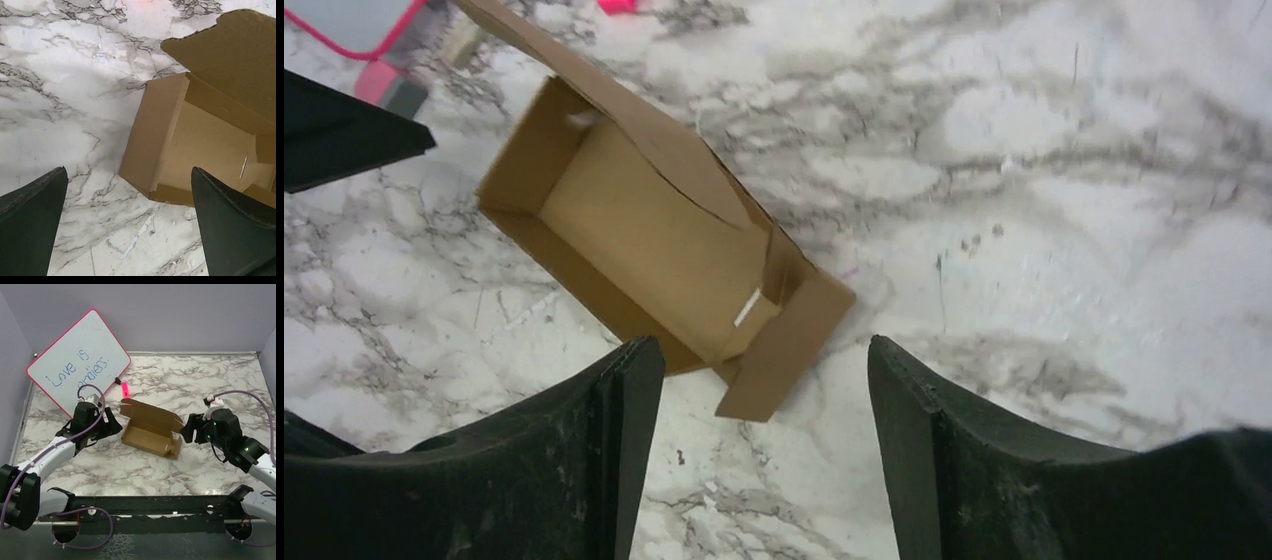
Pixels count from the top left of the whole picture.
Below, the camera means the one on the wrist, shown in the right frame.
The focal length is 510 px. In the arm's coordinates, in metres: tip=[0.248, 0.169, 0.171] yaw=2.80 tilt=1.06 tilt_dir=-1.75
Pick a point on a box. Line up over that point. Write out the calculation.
Box: pixel (658, 234)
Going straight down, the gripper lands at: (847, 355)
Error right in the image ≈ -0.124 m
Error up in the image ≈ 0.081 m
Image right, in the arm's axes = (cos(yaw), sin(yaw)) = (cos(2.80), sin(2.80)) = (-0.942, 0.335)
Image up, in the arm's axes = (-sin(yaw), cos(yaw)) = (-0.335, -0.942)
Move = error right * image right + error up * image up = -0.124 * (-0.942, 0.335) + 0.081 * (-0.335, -0.942) = (0.090, -0.118) m
Goal = tip + move = (0.248, 0.169) + (0.090, -0.118) = (0.338, 0.051) m
Distance to move = sqrt(0.090^2 + (-0.118)^2) = 0.148 m
Lined up already (within 0.02 m)? 0.148 >= 0.02, so no
